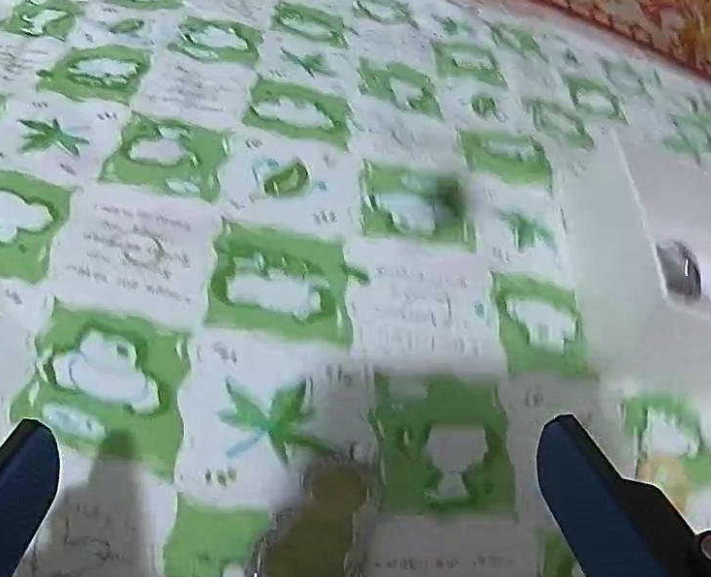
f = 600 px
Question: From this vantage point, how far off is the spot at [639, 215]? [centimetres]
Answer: 19.0 cm

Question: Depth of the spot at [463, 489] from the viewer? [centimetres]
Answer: 15.3 cm

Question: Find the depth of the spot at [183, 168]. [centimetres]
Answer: 20.1 cm

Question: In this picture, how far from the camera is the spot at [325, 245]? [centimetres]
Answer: 19.6 cm

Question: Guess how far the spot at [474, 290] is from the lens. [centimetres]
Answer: 20.2 cm

